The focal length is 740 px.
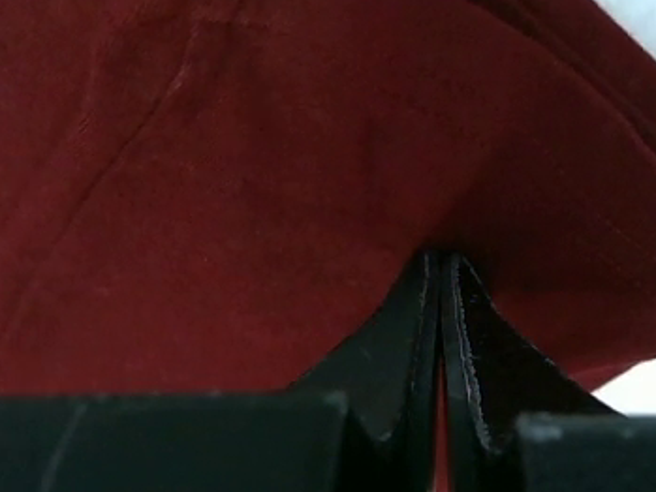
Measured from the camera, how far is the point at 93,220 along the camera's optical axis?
0.153m

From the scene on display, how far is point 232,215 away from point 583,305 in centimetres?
7.1

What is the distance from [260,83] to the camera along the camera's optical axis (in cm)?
12.7

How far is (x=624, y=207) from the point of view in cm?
12.7

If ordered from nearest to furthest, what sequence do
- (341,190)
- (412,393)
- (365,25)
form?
(412,393) → (365,25) → (341,190)

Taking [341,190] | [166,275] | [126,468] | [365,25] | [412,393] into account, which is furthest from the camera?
[166,275]

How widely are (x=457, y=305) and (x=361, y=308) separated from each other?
45 millimetres

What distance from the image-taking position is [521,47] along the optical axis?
0.375 feet

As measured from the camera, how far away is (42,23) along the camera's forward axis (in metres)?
0.131

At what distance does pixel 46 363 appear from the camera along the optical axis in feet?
0.599

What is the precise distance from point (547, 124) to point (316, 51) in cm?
4.1

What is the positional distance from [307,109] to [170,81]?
0.024 m

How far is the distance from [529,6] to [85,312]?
0.113 m

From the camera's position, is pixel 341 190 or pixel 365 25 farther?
pixel 341 190

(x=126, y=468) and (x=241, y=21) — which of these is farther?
(x=241, y=21)

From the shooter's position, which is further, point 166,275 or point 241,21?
point 166,275

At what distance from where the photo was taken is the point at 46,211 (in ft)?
0.505

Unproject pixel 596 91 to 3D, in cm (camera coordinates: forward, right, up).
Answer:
(11.7, 4.5, 2.6)

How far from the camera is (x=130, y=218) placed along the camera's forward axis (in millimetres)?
151

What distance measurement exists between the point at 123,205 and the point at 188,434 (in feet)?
0.392

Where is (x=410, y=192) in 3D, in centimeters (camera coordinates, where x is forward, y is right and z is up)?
(13.5, 1.5, 1.0)

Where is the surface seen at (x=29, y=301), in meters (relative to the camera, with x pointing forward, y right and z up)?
(0.170, -0.063, -0.011)

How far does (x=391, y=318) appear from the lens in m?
0.108
